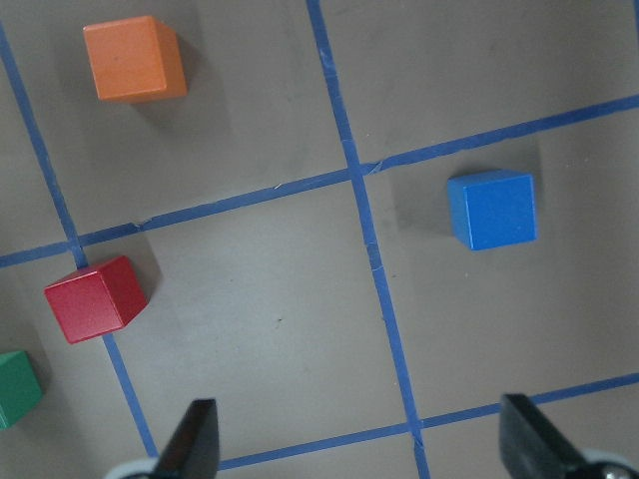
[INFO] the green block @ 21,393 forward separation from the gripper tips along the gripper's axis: 0.235 m
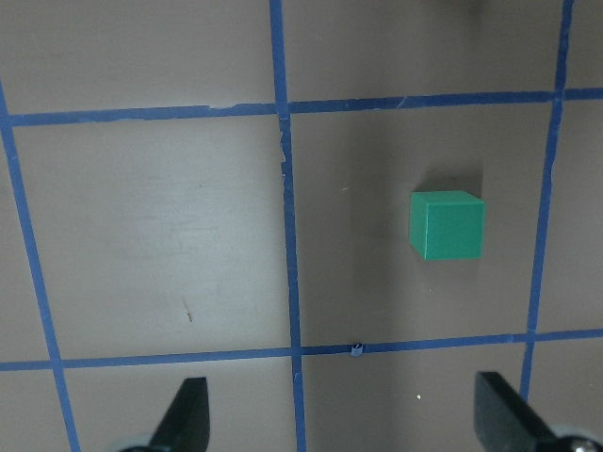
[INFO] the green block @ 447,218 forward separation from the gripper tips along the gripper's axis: 0.213 m
